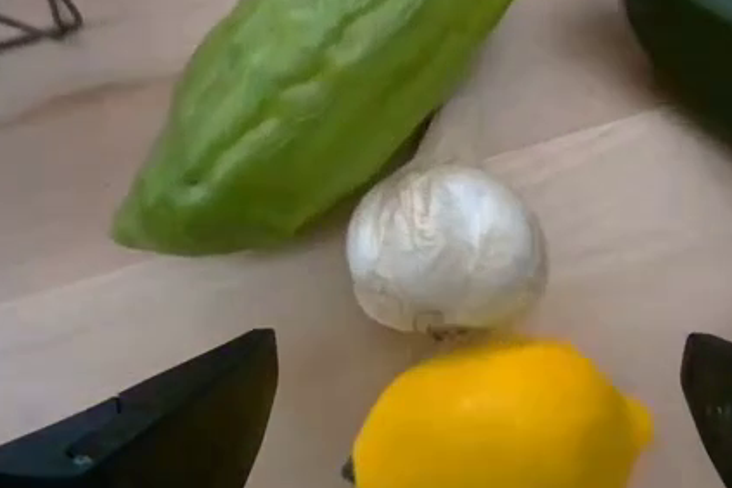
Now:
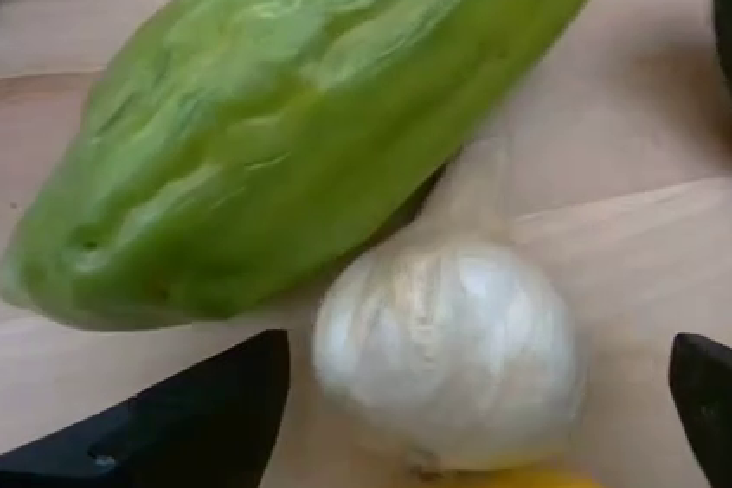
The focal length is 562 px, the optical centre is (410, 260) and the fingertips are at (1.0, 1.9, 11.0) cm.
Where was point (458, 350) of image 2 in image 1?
[448, 231]
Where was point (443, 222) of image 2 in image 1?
[433, 155]
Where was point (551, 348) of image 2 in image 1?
[514, 228]
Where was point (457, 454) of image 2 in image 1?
[454, 305]
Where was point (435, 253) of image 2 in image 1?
[428, 173]
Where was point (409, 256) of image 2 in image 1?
[410, 178]
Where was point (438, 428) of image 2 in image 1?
[439, 287]
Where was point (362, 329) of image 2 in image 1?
[381, 226]
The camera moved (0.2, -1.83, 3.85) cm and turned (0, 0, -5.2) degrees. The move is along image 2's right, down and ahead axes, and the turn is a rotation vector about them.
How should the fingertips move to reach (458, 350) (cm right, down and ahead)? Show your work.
In image 1: (448, 231)
Lens distortion: small
With the camera's turn undone = (448, 231) rotated by (0, 0, 5.2) degrees = (450, 235)
Shift in y = 235 - 350 = -115 px
Pixels from centre = 235 - 260 = -25 px
Depth = (focal length * move down - pixels from centre * move ahead) / shift = (562 * (-1.83) - (-25) * 3.85) / (-115) = (-1028.46 - (-96.25)) / (-115) = -932.21 / (-115) = 8.1 cm
Right of the camera = (x - centre x) * depth / focal length = (458 - 410) * 8.1 / 562 = 0.7 cm
Down from the camera = (y - centre y) * depth / focal length = (350 - 260) * 8.1 / 562 = 1.3 cm
Offset = (right, down, depth) - fingertips = (0.7, 1.3, 8.1) - (1.0, 1.9, 11.0) = (-0.3, -0.6, -2.9) cm
Is that point where the fingertips would close? maybe
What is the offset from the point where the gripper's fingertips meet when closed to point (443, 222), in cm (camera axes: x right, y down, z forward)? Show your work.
In image 1: (433, 155)
Lens distortion: small
With the camera's turn undone = (433, 155) rotated by (0, 0, 5.2) degrees = (442, 158)
Shift in y = 158 - 222 = -64 px
Pixels from centre = 158 - 260 = -102 px
Depth = (focal length * move down - pixels from centre * move ahead) / shift = (562 * (-1.83) - (-102) * 3.85) / (-64) = (-1028.46 - (-392.7)) / (-64) = -635.76 / (-64) = 9.9 cm
Right of the camera = (x - centre x) * depth / focal length = (443 - 410) * 9.9 / 562 = 0.6 cm
Down from the camera = (y - centre y) * depth / focal length = (222 - 260) * 9.9 / 562 = -0.7 cm
Offset = (right, down, depth) - fingertips = (0.6, -0.7, 9.9) - (1.0, 1.9, 11.0) = (-0.4, -2.6, -1.1) cm
Is that point where the fingertips would close? no
